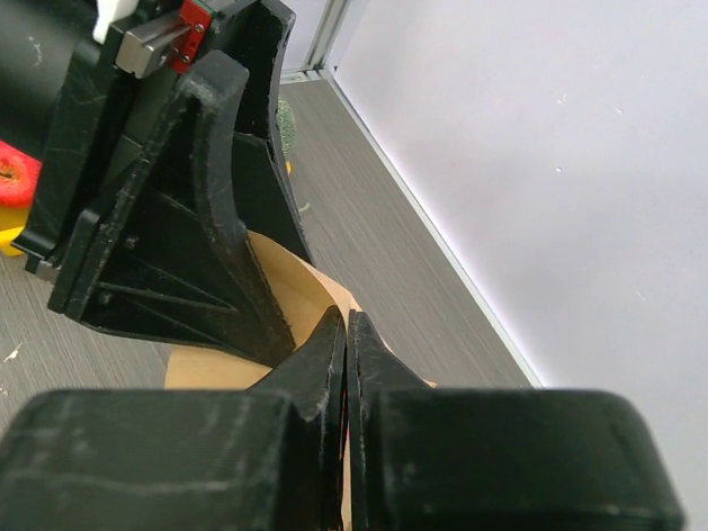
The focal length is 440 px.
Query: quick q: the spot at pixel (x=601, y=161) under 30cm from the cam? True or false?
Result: False
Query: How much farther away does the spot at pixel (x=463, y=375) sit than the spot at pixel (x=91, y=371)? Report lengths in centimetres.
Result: 18.8
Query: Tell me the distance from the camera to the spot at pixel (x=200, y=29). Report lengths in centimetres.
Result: 11.7
